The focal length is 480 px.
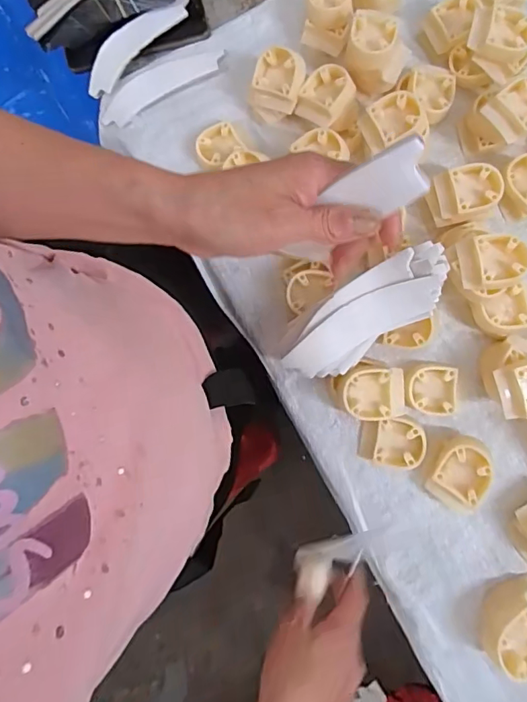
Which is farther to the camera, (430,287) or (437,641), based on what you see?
(437,641)

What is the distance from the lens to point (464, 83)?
436mm

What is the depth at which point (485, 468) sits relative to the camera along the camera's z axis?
440 millimetres

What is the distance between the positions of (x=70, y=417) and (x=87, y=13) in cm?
46.2

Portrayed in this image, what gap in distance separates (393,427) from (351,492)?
7.2 centimetres

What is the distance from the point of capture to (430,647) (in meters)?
0.50

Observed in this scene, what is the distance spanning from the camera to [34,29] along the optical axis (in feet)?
1.61

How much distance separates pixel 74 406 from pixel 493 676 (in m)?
0.47

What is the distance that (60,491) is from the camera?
22.7 centimetres

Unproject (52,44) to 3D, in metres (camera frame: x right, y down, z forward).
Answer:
(-0.227, -0.342, 0.498)

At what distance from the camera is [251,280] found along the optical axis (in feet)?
1.66

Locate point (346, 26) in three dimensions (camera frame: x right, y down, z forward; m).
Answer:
(0.087, -0.347, 0.431)

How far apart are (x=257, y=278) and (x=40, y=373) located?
0.996ft

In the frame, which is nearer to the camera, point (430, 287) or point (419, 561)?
point (430, 287)

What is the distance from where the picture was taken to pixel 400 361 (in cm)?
49.0

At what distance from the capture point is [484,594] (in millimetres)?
484

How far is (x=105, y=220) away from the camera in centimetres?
26.4

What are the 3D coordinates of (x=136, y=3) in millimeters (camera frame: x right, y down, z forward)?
(-138, -386, 474)

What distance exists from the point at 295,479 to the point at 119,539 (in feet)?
3.34

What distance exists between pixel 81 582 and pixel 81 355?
9.7cm
